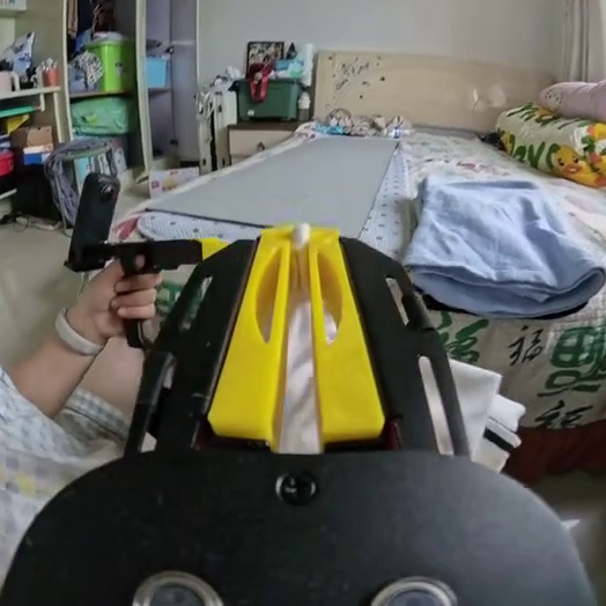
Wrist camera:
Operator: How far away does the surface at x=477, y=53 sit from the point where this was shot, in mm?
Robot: 2203 mm
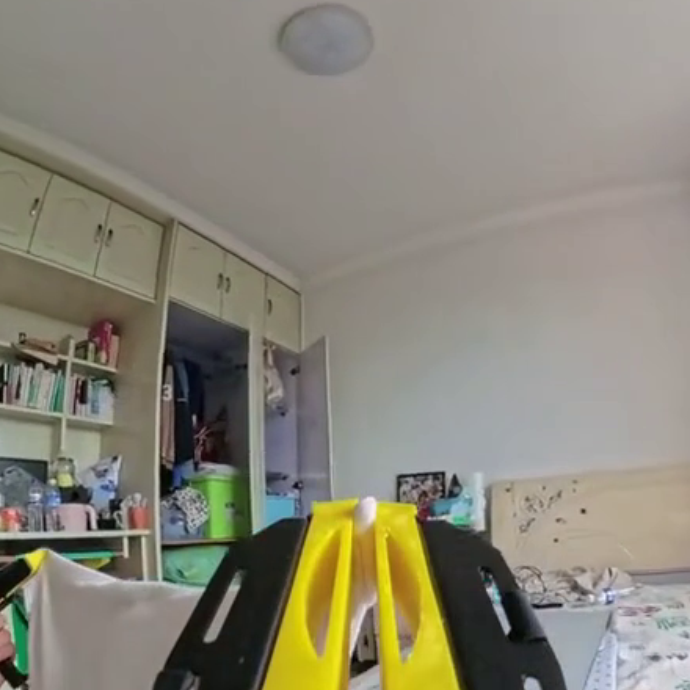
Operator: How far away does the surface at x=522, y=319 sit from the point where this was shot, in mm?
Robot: 3281 mm
